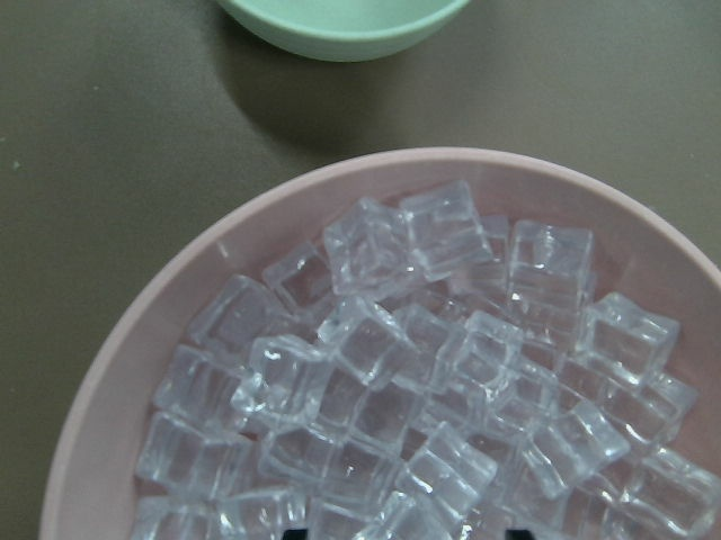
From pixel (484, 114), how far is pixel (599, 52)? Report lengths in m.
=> ~0.068 meters
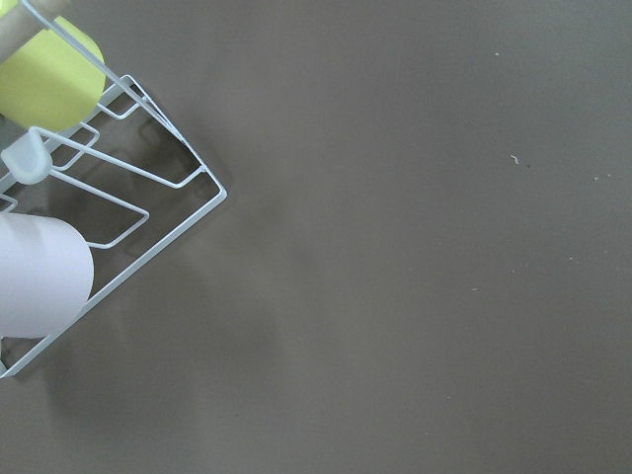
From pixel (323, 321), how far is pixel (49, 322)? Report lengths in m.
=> ~0.180 meters
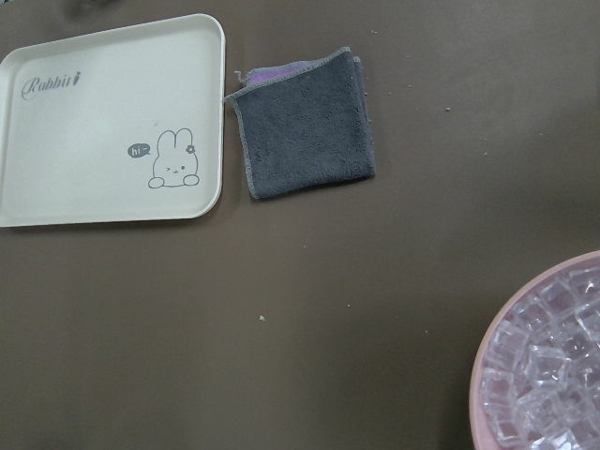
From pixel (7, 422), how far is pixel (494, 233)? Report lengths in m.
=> ~0.539 meters
